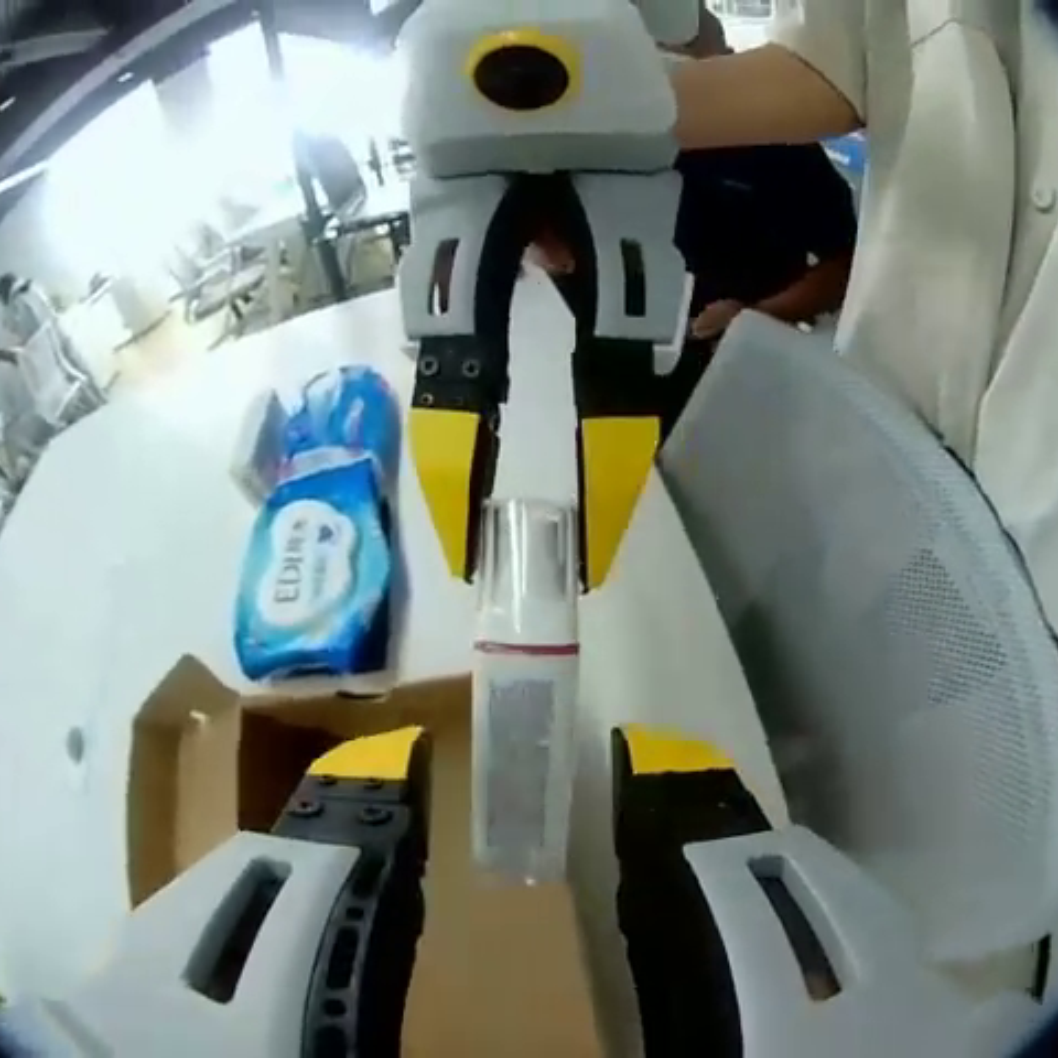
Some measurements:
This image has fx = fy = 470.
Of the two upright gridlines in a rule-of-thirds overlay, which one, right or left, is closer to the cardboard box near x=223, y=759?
Left
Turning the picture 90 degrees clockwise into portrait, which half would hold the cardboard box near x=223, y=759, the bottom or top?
Top
